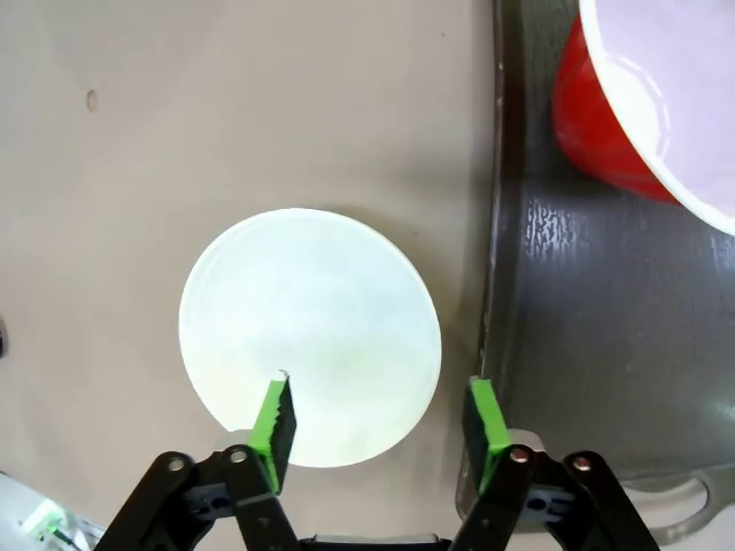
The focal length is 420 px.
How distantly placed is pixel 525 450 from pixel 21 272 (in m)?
0.347

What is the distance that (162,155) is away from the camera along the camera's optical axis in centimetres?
20.9

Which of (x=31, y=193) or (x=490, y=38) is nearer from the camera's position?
(x=490, y=38)

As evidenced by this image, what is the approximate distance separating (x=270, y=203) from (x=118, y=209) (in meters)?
0.103

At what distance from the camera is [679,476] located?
0.205 meters

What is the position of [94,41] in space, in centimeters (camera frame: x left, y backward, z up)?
(18.6, -19.9, 16.3)

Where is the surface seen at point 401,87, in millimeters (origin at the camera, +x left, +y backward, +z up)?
(-14, -187, 96)

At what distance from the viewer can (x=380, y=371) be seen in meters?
0.174

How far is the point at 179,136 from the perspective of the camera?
8.10 inches

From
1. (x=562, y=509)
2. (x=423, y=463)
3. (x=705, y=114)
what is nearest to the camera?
(x=562, y=509)

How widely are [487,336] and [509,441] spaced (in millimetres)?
101

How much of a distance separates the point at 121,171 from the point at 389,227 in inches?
6.55

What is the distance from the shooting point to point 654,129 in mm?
167

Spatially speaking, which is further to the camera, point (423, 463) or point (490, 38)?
point (423, 463)

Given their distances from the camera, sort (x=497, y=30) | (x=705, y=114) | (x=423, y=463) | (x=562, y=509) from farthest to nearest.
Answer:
(x=423, y=463) > (x=497, y=30) > (x=705, y=114) > (x=562, y=509)

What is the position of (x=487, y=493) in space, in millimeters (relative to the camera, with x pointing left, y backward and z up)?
(-25, -82, -46)

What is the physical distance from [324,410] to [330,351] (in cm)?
2.8

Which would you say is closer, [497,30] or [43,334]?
[497,30]

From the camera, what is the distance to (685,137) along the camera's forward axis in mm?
156

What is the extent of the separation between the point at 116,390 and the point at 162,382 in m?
0.046

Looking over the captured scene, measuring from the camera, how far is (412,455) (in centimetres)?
22.5

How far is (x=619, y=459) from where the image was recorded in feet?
0.682

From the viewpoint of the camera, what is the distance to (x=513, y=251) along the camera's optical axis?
0.193m
